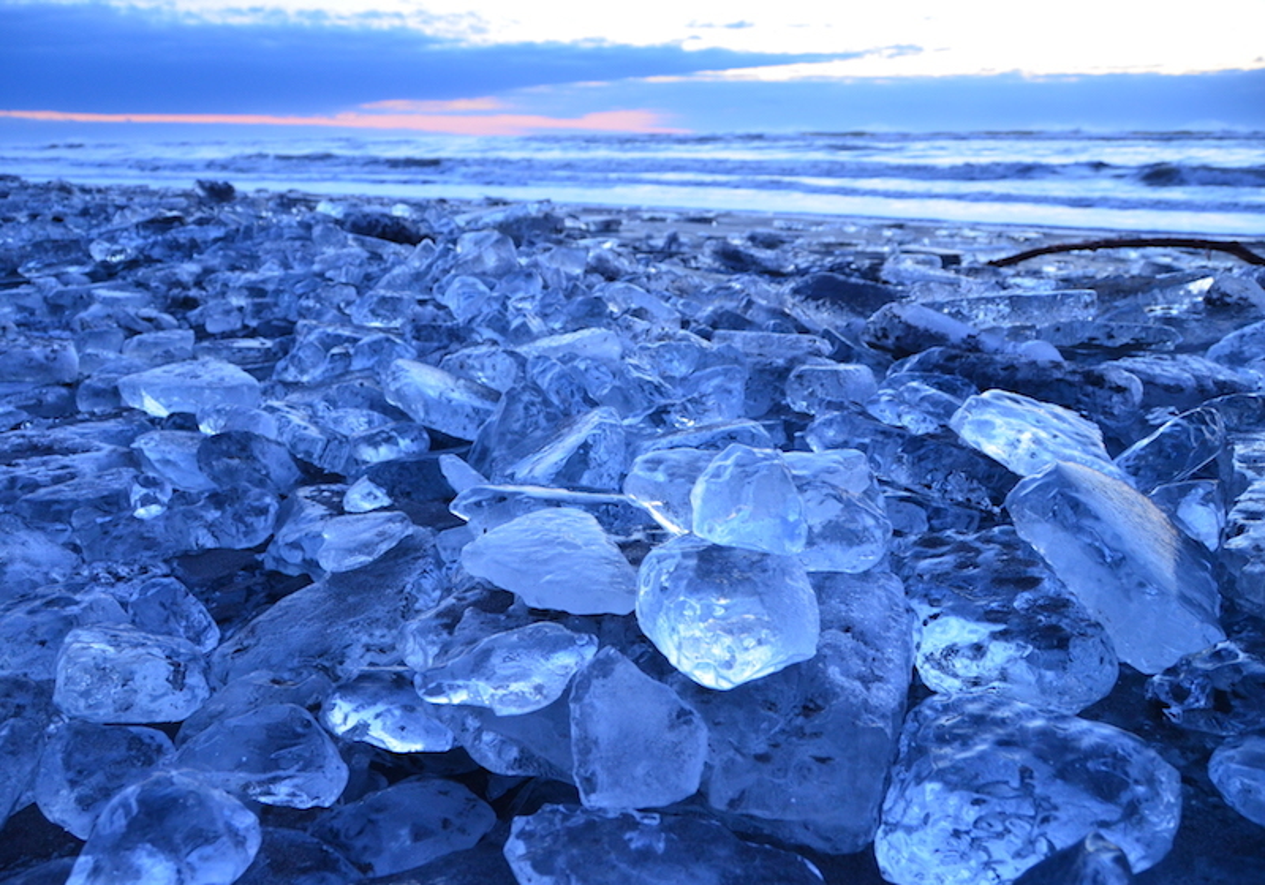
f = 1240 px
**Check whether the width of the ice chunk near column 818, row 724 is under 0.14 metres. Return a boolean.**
False

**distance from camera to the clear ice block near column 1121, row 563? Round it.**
1.4 metres

